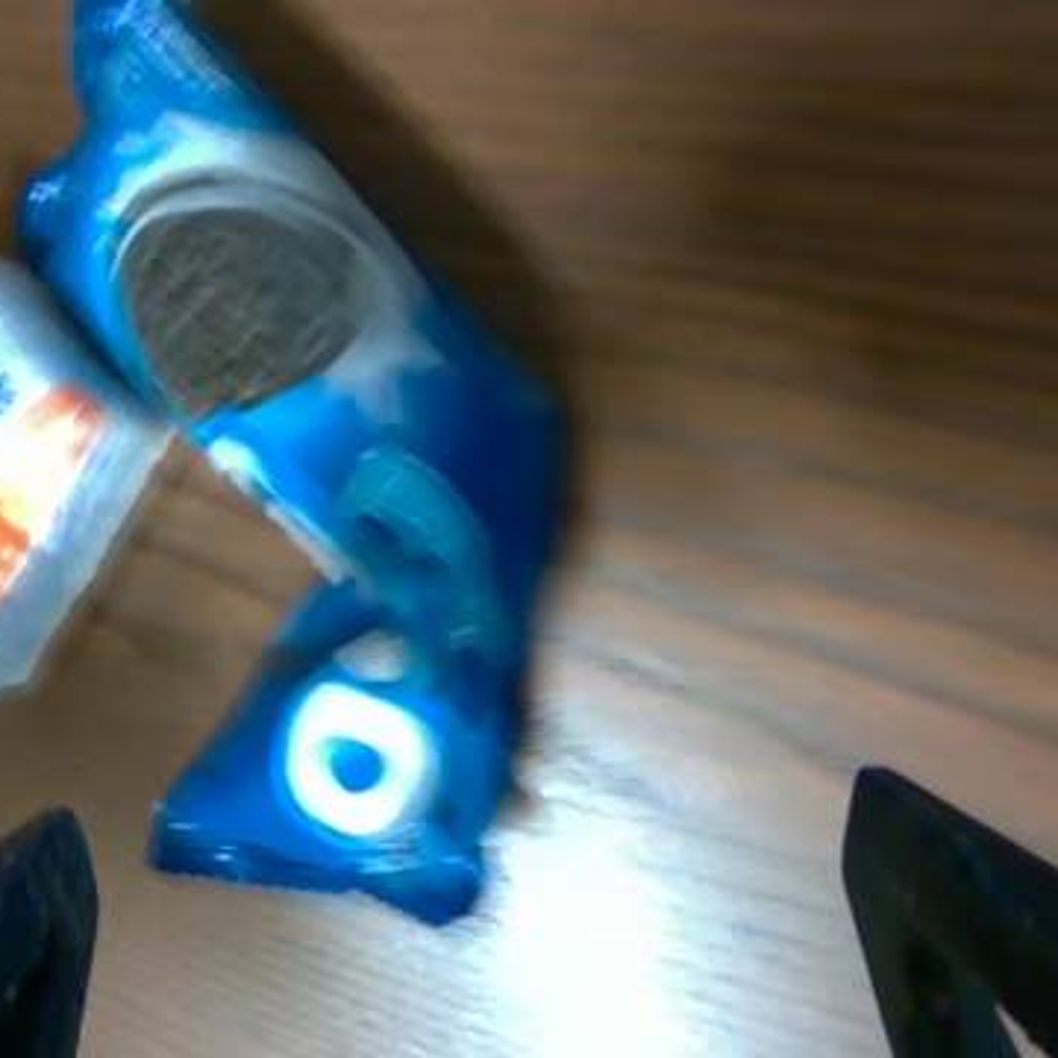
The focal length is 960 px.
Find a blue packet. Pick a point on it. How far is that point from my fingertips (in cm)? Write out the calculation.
Where the fingertips would meet: pixel (439, 875), depth: about 9.5 cm
Blue packet: pixel (327, 371), depth: about 13.4 cm
Forward = object depth - fingertip depth = 13.4 - 9.5 = 3.9 cm
Right of the fingertips: about -1.6 cm
Down from the fingertips: about -5.6 cm
Total distance = sqrt(forward^2 + right^2 + down^2) = sqrt(3.9^2 + (-1.6)^2 + (-5.6)^2) = 7.0 cm
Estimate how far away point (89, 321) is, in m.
0.169
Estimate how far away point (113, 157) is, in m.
0.151
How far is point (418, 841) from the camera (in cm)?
14.4
